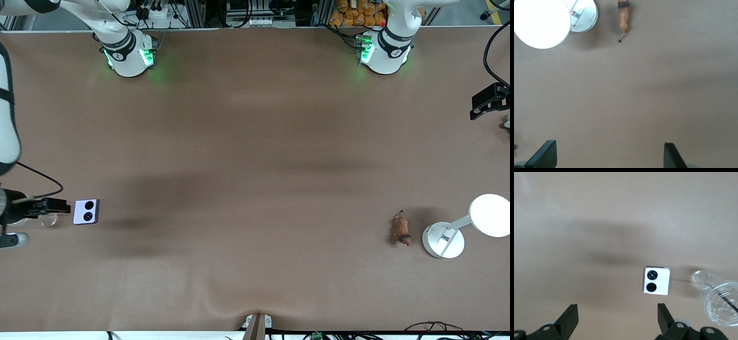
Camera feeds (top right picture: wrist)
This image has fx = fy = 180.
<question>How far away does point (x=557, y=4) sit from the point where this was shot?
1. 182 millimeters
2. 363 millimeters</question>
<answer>2</answer>
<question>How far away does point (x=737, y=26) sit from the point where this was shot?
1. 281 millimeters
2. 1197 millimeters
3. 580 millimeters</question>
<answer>3</answer>
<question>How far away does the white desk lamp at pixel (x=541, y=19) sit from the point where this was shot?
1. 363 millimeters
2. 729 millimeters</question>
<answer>1</answer>
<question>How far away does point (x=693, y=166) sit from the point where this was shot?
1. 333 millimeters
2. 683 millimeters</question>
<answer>2</answer>
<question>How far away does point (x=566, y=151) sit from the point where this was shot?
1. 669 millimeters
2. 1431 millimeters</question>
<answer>1</answer>
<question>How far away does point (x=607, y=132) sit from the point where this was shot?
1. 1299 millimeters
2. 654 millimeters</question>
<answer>2</answer>
